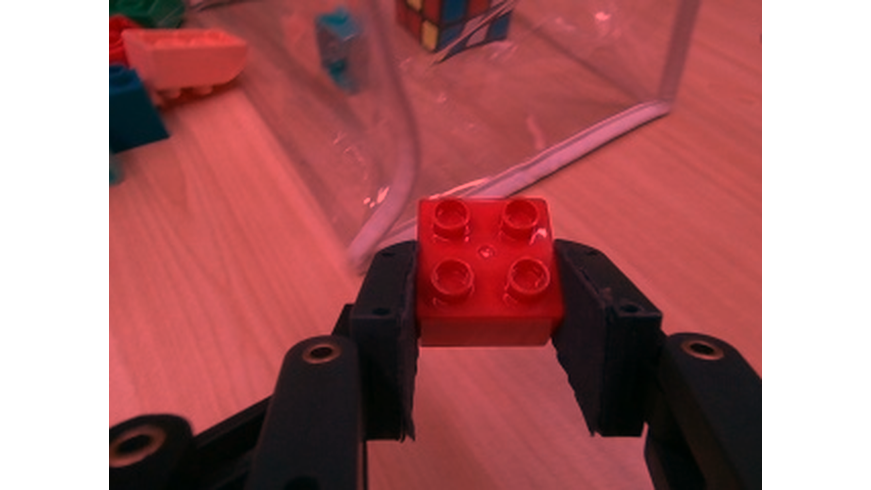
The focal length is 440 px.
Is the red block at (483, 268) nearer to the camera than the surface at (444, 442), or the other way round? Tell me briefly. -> The red block at (483, 268).
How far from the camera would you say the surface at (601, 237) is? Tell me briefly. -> Depth: 0.191 m.
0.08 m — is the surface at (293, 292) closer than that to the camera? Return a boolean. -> false
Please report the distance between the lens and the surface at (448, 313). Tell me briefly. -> It's roughly 0.093 m from the lens.
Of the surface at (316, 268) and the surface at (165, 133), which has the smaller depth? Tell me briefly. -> The surface at (316, 268) is the nearer one.
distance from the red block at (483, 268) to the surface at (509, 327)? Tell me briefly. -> Straight line: 0.014 m.
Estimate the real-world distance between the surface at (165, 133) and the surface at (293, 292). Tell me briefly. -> Looks like 0.115 m.
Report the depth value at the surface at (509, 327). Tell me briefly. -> About 0.094 m from the camera.
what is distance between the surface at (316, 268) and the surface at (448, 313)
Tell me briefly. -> About 0.097 m, straight-line.
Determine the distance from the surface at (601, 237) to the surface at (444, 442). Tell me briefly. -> It's about 0.109 m.
